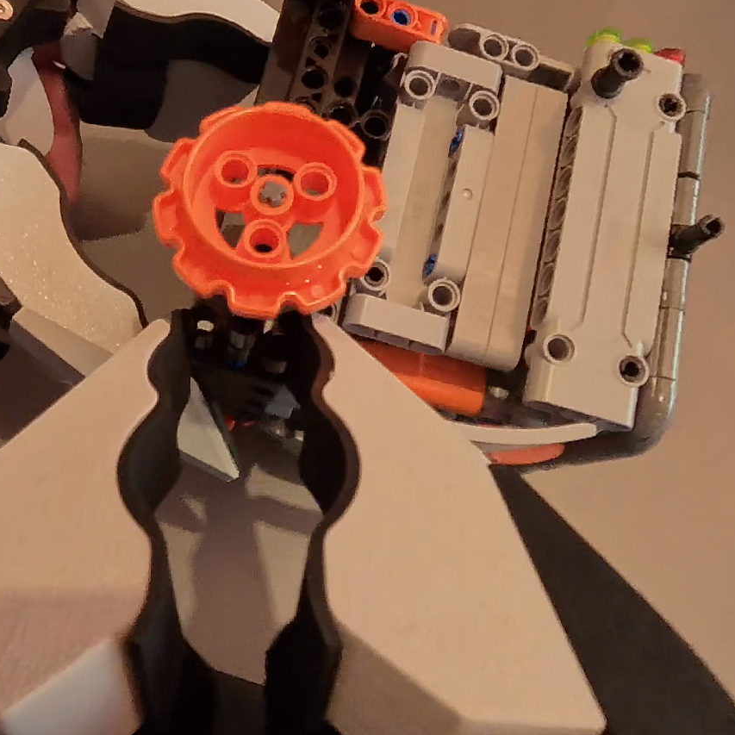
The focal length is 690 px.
i need the depth for pixel (403, 22)
Tell me briefly.
Seen from the camera, pixel (403, 22) lies at a depth of 173 millimetres.
is the camera less than 50 millimetres away from pixel (355, 380)
No
Next, the distance between pixel (694, 97) and pixel (355, 380). Tell me briefly.
A string stretched from pixel (694, 97) to pixel (355, 380) would measure 123 millimetres.
Depth of pixel (665, 520) from the viewer? Tell me briefly.
The distance from the camera to pixel (665, 520) is 245 millimetres.
Which of pixel (616, 53) or pixel (515, 500) is the shorter distance from the camera? Tell me briefly.
Comparing how far pixel (616, 53) and pixel (515, 500) are from the camera, the nearer is pixel (515, 500).
how far is pixel (665, 520) from pixel (616, 53) in real life
Tell me briefly.
Going straight from pixel (616, 53) to pixel (665, 520) covers 147 millimetres.
